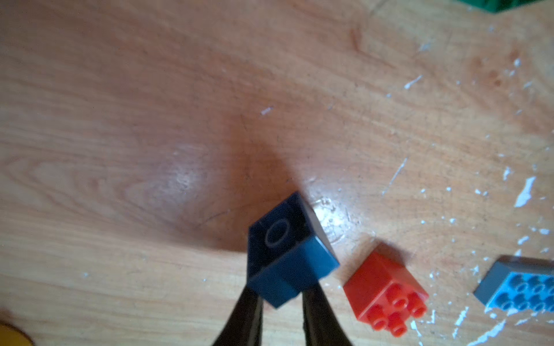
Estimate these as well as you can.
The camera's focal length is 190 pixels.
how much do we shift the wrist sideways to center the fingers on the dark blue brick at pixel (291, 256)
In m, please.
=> right by 0.004 metres
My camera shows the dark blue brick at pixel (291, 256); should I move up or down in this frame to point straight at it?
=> up
